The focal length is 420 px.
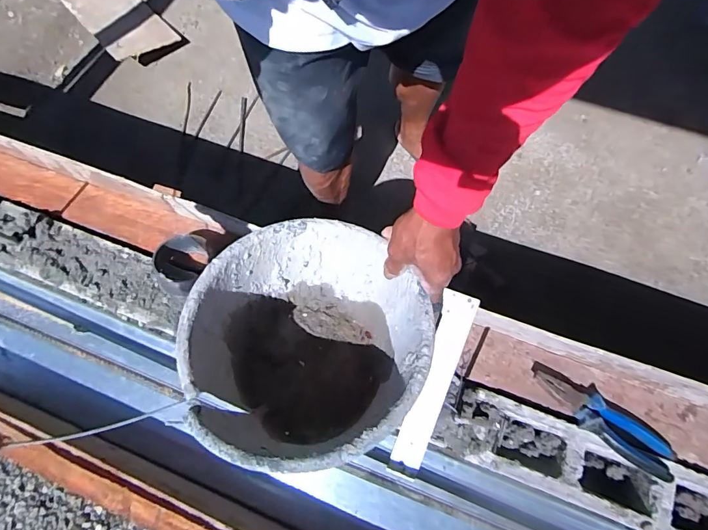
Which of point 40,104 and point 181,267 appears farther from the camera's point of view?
point 40,104

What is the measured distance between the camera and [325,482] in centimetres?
58.3

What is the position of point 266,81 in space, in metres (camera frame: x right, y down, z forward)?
(-0.118, -0.246, 0.552)

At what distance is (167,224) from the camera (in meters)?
0.68

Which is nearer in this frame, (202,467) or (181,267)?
(202,467)

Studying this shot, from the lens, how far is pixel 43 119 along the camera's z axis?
1.25 metres

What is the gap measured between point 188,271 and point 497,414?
1.628 ft

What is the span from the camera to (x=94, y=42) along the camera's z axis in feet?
4.44

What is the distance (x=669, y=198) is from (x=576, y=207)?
0.819ft

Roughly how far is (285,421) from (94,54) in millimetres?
1372

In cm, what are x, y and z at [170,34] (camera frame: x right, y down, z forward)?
(-57.1, -71.9, 126.7)

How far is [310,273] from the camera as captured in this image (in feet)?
1.88

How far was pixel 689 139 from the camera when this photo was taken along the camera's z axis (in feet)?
3.94

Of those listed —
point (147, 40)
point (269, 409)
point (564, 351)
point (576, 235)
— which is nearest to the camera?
point (269, 409)

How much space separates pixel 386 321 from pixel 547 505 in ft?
1.03

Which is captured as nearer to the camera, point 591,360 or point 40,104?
point 591,360

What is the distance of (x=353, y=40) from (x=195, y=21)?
3.571ft

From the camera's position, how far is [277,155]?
1.18m

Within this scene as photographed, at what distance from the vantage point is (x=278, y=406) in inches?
22.13

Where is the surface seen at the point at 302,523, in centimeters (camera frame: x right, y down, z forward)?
(-6.7, 33.1, 55.8)

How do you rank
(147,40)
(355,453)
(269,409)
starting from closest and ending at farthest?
(355,453)
(269,409)
(147,40)

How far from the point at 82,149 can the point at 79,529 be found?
962mm

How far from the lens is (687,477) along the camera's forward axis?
569 mm
